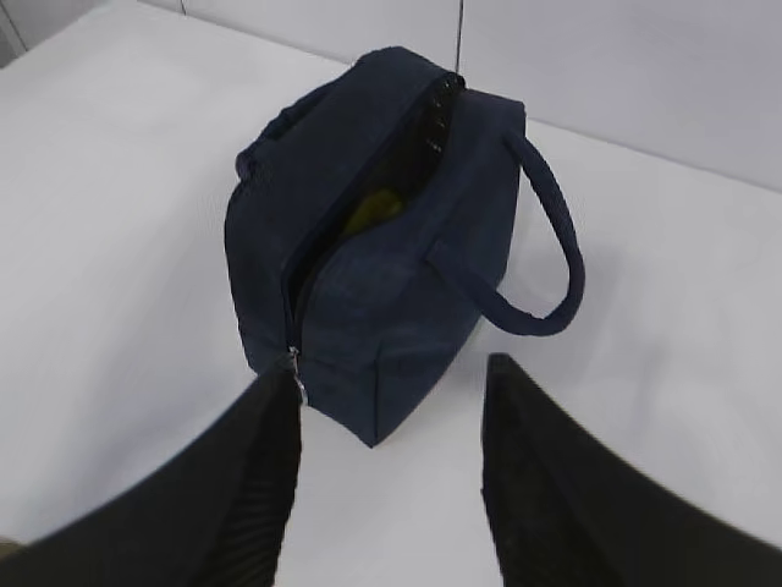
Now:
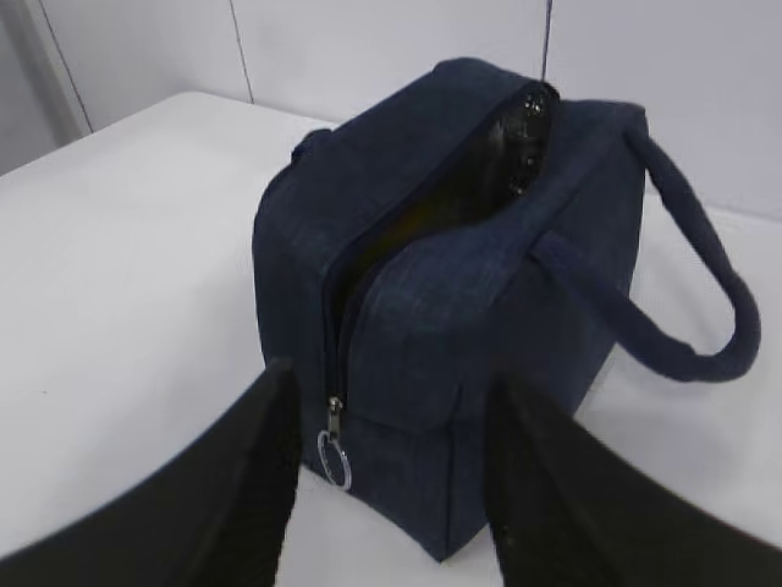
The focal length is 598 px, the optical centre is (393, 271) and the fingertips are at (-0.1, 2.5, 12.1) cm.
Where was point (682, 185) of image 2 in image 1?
[547, 176]
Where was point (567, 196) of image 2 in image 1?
[453, 207]
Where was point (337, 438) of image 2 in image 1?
[296, 373]
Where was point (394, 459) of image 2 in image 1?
[338, 385]
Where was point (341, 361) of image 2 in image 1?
[297, 326]
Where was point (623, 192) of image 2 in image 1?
[500, 186]
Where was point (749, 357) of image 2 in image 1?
[570, 316]
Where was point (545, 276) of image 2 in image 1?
[435, 273]
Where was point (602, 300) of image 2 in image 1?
[474, 290]
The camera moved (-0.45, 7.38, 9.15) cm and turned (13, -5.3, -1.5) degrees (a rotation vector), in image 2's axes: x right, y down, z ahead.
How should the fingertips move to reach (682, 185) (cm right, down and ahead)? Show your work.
Same point in image 1: (547, 176)
Lens distortion: small
Without the rotation = (547, 176) rotated by (-13, 5.3, 1.5) degrees = (607, 317)
Disparity in y = 317 - 185 = 132 px
Pixels from centre = 317 - 271 = 46 px
Depth = (focal length * move down - pixels from centre * move ahead) / disparity = (598 * 7.38 - 46 * 9.15) / 132 = (4413.24 - 420.9) / 132 = 3992.34 / 132 = 30.2 cm
Right of the camera ~ 14.4 cm
Down from the camera ~ -4.3 cm
From the fingertips = (right, down, depth) - fingertips = (14.4, -4.3, 30.2) - (-0.1, 2.5, 12.1) = (14.5, -6.8, 18.1) cm
Between the fingers? no
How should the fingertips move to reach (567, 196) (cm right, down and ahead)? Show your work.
Same point in image 1: (453, 207)
Lens distortion: small
Without the rotation = (453, 207) rotated by (-13, 5.3, 1.5) degrees = (510, 346)
Disparity in y = 346 - 196 = 150 px
Pixels from centre = 346 - 271 = 75 px
Depth = (focal length * move down - pixels from centre * move ahead) / disparity = (598 * 7.38 - 75 * 9.15) / 150 = (4413.24 - 686.25) / 150 = 3726.99 / 150 = 24.8 cm
Right of the camera = (x - centre x) * depth / focal length = (567 - 393) * 24.8 / 598 = 7.2 cm
Down from the camera = (y - centre y) * depth / focal length = (196 - 271) * 24.8 / 598 = -3.1 cm
From the fingertips = (right, down, depth) - fingertips = (7.2, -3.1, 24.8) - (-0.1, 2.5, 12.1) = (7.3, -5.6, 12.7) cm
Between the fingers? no
